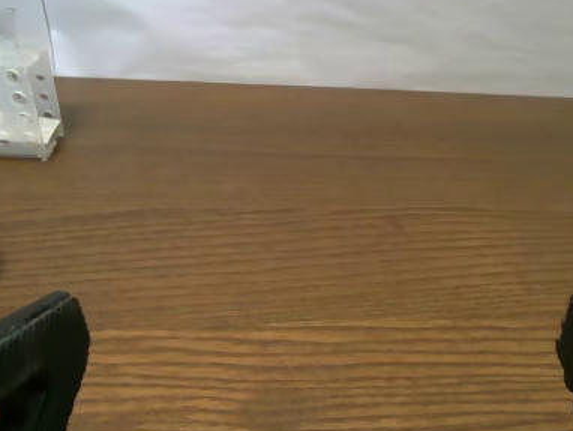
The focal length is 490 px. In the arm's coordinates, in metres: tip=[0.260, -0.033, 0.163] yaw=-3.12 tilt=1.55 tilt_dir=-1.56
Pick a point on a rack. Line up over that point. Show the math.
Rack: at (3, 24)
Spot straight below the gripper: below the image
Gap right in the image ≈ -0.267 m
Gap up in the image ≈ 0.339 m
Image right, in the arm's axes = (cos(yaw), sin(yaw)) = (cos(-3.12), sin(-3.12)) = (-1.000, -0.022)
Image up, in the arm's axes = (-sin(yaw), cos(yaw)) = (0.022, -1.000)
Move = gap right × image right + gap up × image up = -0.267 × (-1.000, -0.022) + 0.339 × (0.022, -1.000) = (0.274, -0.333) m
New position = tip + move = (0.260, -0.033) + (0.274, -0.333) = (0.534, -0.366) m
Length of the move = √(0.274² + (-0.333)²) = 0.431 m
Lined up to begin with (within 0.02 m)? 0.431 ≥ 0.02, so no
